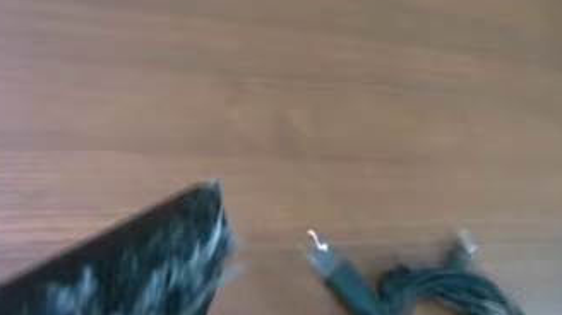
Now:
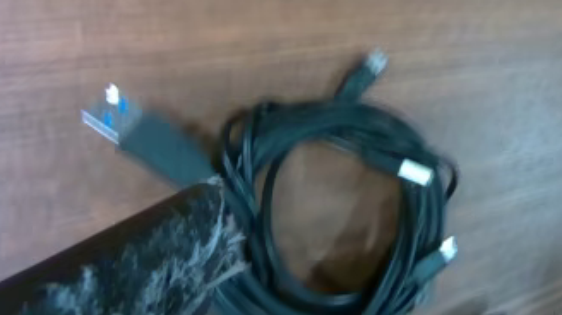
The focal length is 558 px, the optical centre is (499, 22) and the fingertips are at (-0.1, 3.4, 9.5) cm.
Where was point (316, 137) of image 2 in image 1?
[435, 295]
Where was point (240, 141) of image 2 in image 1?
[390, 291]
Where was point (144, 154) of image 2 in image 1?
[341, 287]
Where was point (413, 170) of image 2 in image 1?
out of view
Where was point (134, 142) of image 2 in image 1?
[336, 278]
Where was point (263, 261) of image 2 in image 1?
out of view
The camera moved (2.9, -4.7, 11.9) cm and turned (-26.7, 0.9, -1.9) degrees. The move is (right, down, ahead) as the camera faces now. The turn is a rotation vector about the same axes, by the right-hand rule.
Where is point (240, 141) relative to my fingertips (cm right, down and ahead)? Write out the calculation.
Match in image 1: (390, 291)
Lens distortion: small
Corrected for the turn = (390, 291) rotated by (26.7, -0.9, 1.9) degrees = (388, 10)
Disparity in x = 388 - 240 = 148 px
Pixels from centre = 388 - 499 = -111 px
Depth = (focal length · move right - pixels from centre · move ahead) / disparity = (558 · 2.9 - (-111) · 11.9) / 148 = (1618.2 - (-1320.9)) / 148 = 2939.1 / 148 = 19.9 cm
Right of the camera = (x - centre x) · depth / focal length = (240 - 499) · 19.9 / 558 = -9.2 cm
Down from the camera = (y - centre y) · depth / focal length = (141 - 22) · 19.9 / 558 = 4.2 cm
From the fingertips = (right, down, depth) - fingertips = (-9.2, 4.2, 19.9) - (-0.1, 3.4, 9.5) = (-9.1, 0.8, 10.4) cm
Between the fingers? no
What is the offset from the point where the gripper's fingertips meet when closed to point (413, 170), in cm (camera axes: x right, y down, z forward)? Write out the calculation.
Match in image 1: out of view, so can't triangulate
Depth by eye ≈ 23.3 cm
Right of the camera = (x - centre x) · depth / focal length = (413 - 499) · 23.3 / 558 = -3.6 cm
Down from the camera = (y - centre y) · depth / focal length = (170 - 22) · 23.3 / 558 = 6.2 cm
From the fingertips = (right, down, depth) - fingertips = (-3.6, 6.2, 23.3) - (-0.1, 3.4, 9.5) = (-3.5, 2.8, 13.8) cm
Between the fingers? no
